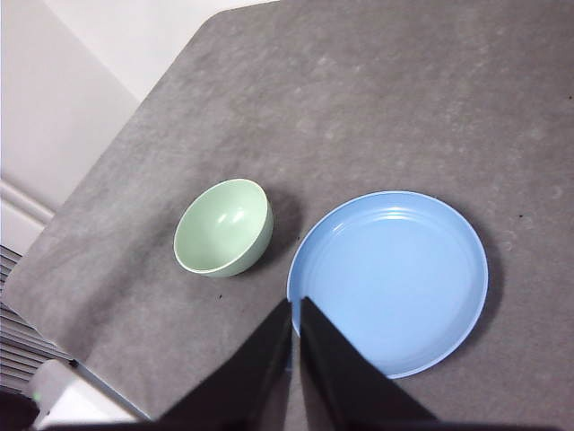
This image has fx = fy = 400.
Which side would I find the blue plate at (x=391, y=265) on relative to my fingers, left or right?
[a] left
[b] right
[b] right

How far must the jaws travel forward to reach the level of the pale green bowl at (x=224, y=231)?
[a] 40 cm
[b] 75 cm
[a] 40 cm

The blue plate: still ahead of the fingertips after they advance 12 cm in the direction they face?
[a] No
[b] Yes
[b] Yes

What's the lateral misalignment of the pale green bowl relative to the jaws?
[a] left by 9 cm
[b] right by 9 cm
[a] left by 9 cm

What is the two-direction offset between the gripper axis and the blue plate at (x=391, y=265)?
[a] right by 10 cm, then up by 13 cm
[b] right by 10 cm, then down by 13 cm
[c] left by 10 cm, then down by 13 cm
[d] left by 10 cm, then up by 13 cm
[b] right by 10 cm, then down by 13 cm

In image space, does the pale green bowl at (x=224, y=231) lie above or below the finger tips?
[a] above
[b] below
[a] above

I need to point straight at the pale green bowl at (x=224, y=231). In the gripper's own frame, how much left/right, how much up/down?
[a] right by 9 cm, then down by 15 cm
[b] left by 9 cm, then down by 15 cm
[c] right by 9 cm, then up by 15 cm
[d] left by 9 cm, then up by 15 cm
[b] left by 9 cm, then down by 15 cm

